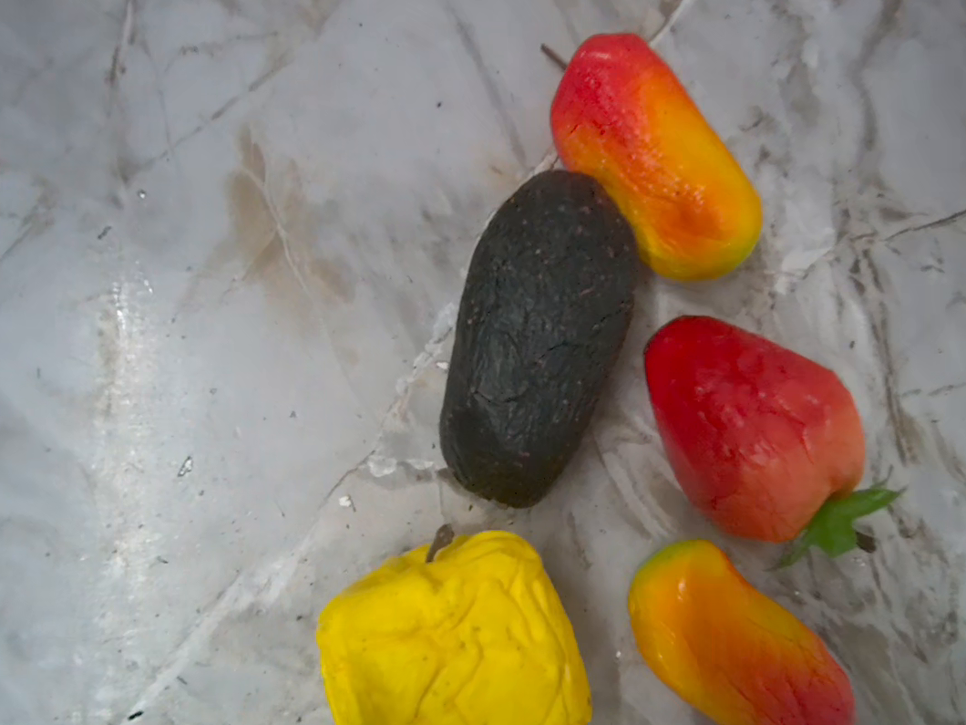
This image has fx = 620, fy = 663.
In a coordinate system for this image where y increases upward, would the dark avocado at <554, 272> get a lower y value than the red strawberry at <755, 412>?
No.
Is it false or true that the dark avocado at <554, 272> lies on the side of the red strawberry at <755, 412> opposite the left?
False.
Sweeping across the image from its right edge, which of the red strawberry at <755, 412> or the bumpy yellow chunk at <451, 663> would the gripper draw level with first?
The red strawberry.
